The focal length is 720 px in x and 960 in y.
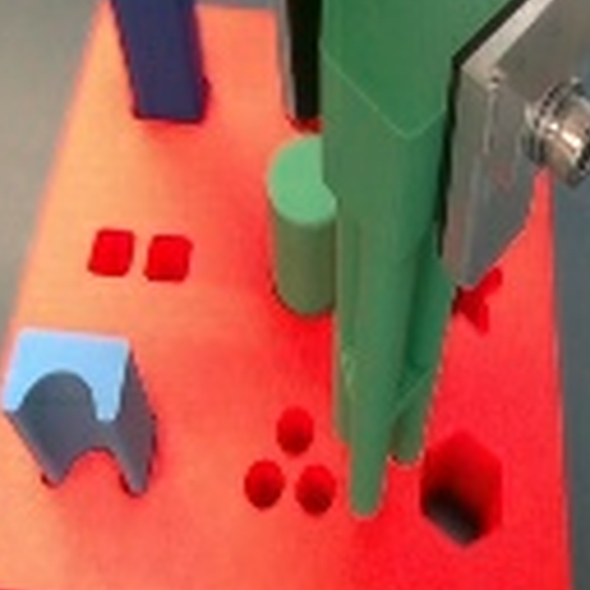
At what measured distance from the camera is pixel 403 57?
124mm

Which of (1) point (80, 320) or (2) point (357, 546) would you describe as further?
(1) point (80, 320)

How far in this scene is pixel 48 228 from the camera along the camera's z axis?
0.329 meters

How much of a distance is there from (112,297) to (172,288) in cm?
2.5

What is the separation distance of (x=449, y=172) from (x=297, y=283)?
170 mm

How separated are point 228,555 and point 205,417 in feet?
0.143

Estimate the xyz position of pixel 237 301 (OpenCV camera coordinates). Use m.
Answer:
(-0.024, 0.002, 0.312)

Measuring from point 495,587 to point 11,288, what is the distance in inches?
10.21

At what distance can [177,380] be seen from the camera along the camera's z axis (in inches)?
11.77

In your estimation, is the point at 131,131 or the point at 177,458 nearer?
the point at 177,458

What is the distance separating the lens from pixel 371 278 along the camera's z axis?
0.152 m

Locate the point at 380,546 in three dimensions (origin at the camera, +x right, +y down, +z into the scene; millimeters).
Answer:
(33, 71, 270)

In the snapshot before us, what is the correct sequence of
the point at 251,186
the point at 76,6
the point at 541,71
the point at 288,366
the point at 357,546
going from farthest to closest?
the point at 76,6, the point at 251,186, the point at 288,366, the point at 357,546, the point at 541,71

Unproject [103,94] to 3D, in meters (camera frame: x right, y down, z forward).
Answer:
(-0.092, -0.073, 0.359)

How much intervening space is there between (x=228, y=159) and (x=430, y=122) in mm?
233

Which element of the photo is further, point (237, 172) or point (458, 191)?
point (237, 172)

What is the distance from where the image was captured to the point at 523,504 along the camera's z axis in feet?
0.899

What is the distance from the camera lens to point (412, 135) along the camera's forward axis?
117mm

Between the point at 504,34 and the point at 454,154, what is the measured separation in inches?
0.69

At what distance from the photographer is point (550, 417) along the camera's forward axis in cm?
28.8

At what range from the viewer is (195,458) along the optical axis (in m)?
0.286

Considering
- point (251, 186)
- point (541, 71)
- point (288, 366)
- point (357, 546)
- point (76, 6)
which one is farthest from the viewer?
point (76, 6)

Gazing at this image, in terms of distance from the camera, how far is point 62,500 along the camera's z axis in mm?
281
